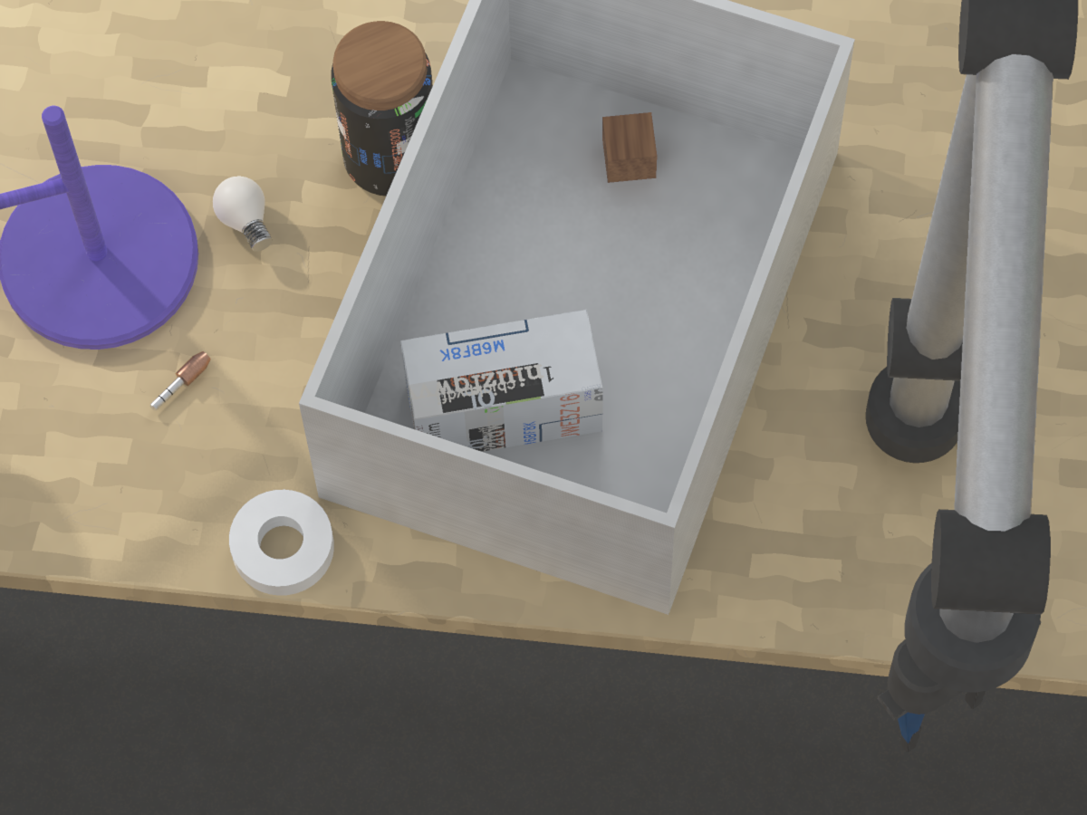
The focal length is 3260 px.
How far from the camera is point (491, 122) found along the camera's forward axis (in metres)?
2.400

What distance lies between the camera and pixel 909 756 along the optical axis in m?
3.128

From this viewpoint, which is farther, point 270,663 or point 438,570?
point 270,663

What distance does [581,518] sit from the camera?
7.023 ft

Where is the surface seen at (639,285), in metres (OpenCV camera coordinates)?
(0.069, -0.088, 2.347)

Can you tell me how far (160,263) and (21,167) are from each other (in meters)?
0.139

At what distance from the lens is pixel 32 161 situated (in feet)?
7.860

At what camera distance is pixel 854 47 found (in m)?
2.424

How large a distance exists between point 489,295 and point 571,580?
0.226 meters

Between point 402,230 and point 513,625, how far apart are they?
28.3 centimetres

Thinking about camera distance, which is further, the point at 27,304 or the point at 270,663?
the point at 270,663

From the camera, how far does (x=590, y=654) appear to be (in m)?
3.173

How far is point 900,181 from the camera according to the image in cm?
238.0

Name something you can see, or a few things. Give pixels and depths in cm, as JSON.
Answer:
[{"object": "plug", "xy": [183, 378], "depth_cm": 231.3}, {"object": "box", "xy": [506, 382], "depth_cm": 223.3}]

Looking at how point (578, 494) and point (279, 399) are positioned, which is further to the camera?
point (279, 399)

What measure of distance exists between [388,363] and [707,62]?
31.3cm

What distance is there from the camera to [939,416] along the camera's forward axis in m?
2.262

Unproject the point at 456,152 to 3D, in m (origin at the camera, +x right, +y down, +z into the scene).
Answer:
(-0.062, -0.183, 2.335)
